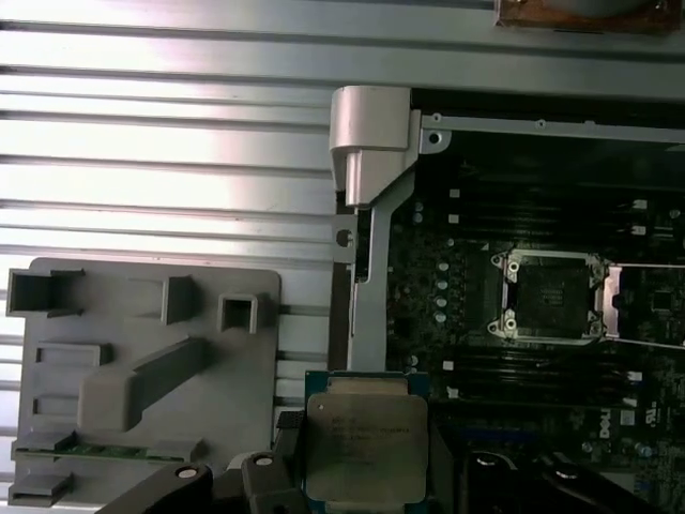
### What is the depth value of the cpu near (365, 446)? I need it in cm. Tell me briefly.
The depth at the cpu near (365, 446) is 14.8 cm.

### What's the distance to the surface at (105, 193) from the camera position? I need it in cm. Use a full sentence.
Relative to the camera, the surface at (105, 193) sits at a depth of 37.3 cm.

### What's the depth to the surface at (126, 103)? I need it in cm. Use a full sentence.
The range from the camera to the surface at (126, 103) is 37.5 cm.

